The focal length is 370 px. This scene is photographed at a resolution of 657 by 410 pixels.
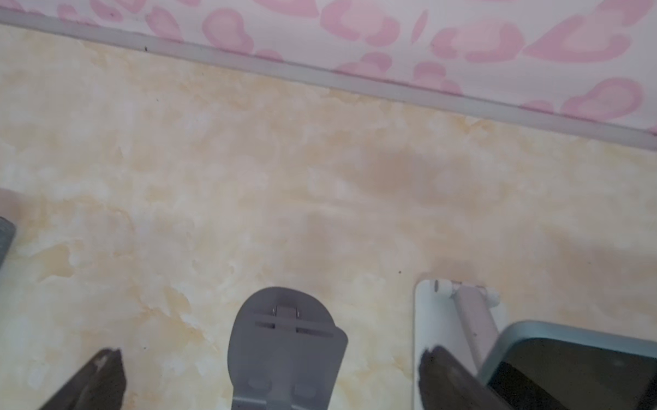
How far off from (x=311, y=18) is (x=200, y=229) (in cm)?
21.6

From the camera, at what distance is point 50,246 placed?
288mm

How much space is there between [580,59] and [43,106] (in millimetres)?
512

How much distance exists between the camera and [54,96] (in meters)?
0.332

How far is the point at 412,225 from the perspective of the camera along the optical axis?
0.339m

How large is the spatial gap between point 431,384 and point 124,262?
27.7cm

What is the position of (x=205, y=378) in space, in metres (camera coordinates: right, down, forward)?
(-0.094, 0.120, 0.278)

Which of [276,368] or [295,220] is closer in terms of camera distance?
[276,368]

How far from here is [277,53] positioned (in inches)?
15.41

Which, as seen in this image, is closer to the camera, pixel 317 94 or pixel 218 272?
pixel 218 272

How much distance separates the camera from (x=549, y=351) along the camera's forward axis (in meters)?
0.179

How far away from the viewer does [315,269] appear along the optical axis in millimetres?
315

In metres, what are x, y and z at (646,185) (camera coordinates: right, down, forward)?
(0.278, -0.020, 0.380)

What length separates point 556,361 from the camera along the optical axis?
7.16 inches

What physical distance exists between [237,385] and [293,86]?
0.259m

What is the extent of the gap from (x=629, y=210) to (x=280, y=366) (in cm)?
33.4

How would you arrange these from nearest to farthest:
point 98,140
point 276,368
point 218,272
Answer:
point 276,368
point 218,272
point 98,140

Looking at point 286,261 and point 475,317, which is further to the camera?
point 286,261

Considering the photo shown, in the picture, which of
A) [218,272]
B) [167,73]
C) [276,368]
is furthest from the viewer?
[167,73]

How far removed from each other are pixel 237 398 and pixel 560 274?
0.271 m

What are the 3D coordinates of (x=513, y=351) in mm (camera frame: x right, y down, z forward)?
(77, 57, 181)

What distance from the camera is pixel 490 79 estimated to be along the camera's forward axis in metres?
0.388

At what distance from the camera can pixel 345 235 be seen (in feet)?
1.075
